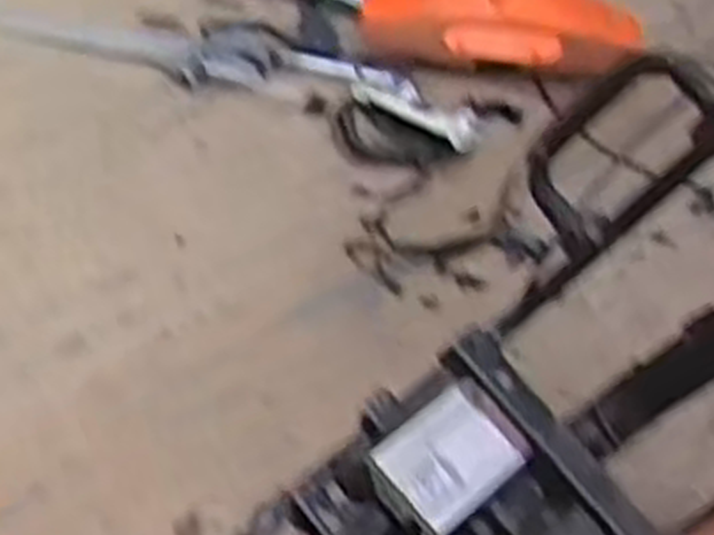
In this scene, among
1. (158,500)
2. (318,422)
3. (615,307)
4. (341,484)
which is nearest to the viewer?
(341,484)

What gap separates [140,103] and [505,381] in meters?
0.543

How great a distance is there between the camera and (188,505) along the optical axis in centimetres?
86.1

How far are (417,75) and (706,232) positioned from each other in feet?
1.102

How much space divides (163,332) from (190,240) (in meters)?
0.110

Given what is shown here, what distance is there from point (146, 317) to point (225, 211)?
0.499 ft

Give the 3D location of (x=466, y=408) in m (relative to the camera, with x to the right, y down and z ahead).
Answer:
(0.079, 0.102, 0.828)

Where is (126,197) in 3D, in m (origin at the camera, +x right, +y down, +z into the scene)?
(-0.225, -0.068, 1.093)

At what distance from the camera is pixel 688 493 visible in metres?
0.980

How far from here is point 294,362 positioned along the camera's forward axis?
0.989m

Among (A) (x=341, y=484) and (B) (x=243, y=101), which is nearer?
(A) (x=341, y=484)

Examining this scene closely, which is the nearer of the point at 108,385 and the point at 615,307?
the point at 108,385

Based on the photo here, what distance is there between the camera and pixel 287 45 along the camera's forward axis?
4.063 ft

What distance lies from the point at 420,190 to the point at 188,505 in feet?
1.425

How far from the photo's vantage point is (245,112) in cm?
120.4

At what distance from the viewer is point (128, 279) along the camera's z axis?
3.392 feet

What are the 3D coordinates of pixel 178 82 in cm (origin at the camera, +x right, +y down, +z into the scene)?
(-19.2, -19.9, 120.8)

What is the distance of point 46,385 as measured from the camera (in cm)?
93.0

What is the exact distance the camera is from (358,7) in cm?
128.3

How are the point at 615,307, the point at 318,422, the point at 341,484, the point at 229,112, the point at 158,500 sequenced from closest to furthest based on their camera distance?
the point at 341,484, the point at 158,500, the point at 318,422, the point at 615,307, the point at 229,112

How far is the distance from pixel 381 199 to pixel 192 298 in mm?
220

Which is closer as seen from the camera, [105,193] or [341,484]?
[341,484]

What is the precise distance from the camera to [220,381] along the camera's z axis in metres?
0.967
